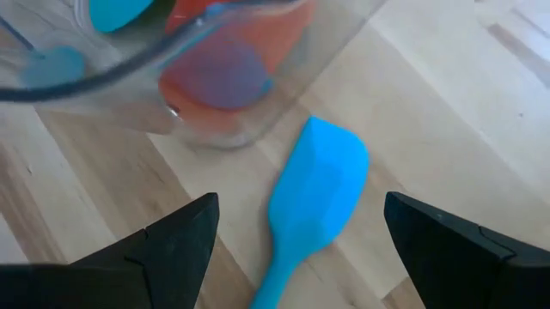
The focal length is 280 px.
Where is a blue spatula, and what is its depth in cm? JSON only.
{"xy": [320, 185], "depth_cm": 13.5}
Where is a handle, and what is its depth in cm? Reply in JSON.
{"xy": [281, 267], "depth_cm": 12.8}
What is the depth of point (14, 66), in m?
0.166
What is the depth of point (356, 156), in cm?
13.7
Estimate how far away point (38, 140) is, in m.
0.157
